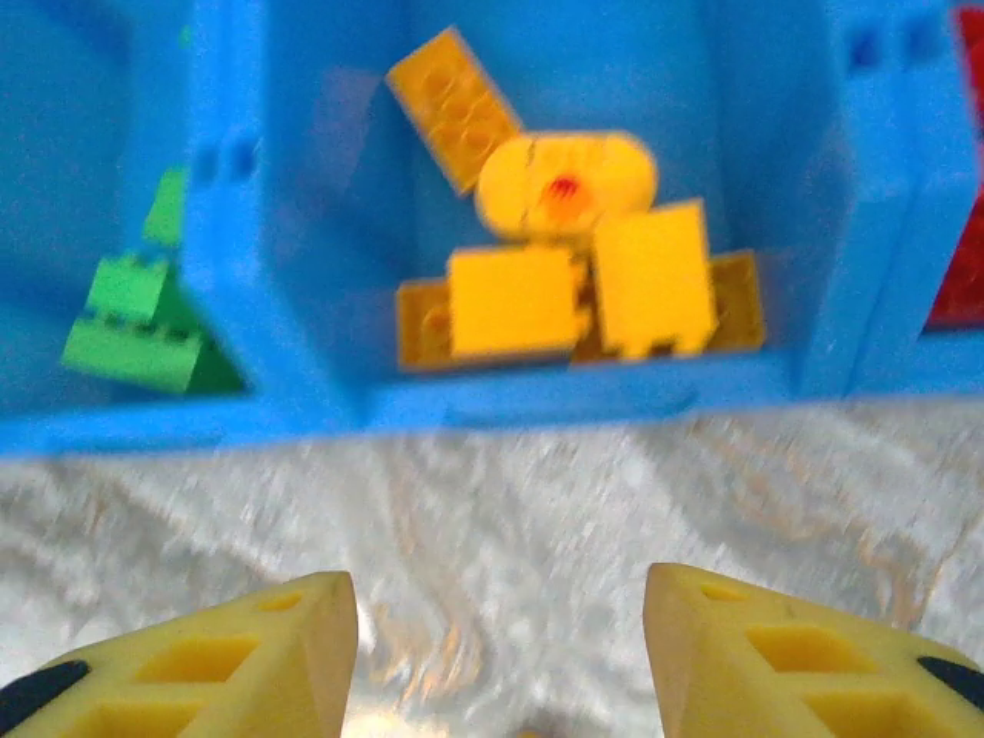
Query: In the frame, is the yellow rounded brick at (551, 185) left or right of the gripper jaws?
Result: right
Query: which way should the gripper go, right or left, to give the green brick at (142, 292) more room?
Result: right
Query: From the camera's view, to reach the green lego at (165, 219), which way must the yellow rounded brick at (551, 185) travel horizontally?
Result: left
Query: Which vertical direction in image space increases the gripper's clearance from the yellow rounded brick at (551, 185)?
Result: down
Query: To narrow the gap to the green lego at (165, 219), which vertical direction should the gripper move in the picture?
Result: up
